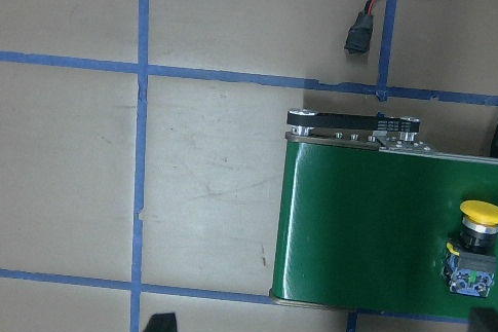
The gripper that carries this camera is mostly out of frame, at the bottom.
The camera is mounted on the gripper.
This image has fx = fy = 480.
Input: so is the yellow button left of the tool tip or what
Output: no
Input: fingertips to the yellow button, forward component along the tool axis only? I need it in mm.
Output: 239
